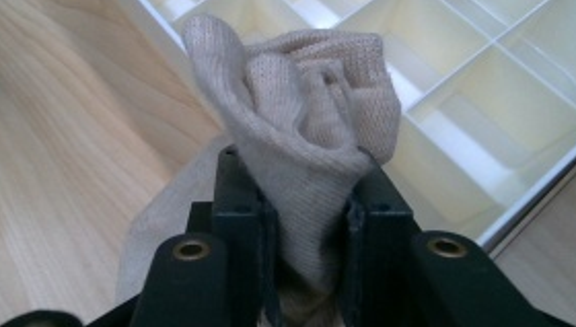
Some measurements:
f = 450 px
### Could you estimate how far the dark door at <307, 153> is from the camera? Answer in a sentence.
I can't answer that: there isn't a dark door in the photo.

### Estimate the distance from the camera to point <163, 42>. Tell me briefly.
Maybe 8.7 inches.

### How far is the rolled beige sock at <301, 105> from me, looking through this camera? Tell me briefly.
3.3 inches.

